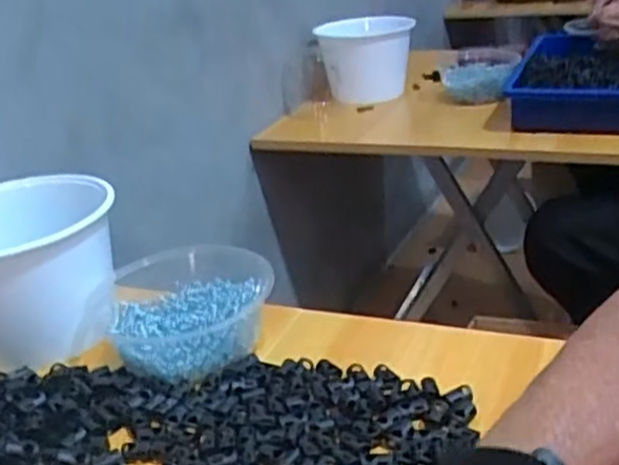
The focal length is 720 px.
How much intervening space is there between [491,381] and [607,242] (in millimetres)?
523

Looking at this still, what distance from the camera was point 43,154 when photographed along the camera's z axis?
0.781 meters

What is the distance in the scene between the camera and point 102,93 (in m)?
0.858

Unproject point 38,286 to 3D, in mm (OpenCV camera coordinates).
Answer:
(-207, 43, 557)

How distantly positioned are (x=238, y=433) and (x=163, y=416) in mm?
62

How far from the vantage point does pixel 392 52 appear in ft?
3.851

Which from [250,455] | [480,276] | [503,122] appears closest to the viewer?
[250,455]

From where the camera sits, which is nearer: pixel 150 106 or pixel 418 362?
pixel 418 362

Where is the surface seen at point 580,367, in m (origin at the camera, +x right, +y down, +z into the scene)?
(0.130, 0.065, 0.335)

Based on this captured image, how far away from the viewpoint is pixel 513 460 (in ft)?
0.991

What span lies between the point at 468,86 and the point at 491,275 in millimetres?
558

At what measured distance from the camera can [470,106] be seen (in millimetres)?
1116

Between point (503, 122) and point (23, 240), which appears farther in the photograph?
point (503, 122)

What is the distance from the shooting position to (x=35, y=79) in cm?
78.1

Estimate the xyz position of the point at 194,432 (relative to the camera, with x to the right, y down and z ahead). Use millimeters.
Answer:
(-76, 134, 472)

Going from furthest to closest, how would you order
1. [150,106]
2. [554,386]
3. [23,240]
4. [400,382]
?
1. [150,106]
2. [23,240]
3. [400,382]
4. [554,386]

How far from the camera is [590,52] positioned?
41.30 inches

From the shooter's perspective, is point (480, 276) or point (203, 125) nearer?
point (203, 125)

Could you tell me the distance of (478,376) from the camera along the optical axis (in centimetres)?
49.9

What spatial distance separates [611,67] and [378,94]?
41.4cm

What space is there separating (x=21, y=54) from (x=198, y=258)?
31.5cm

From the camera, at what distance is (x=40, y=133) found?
781 mm

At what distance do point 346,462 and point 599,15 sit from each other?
0.829 m
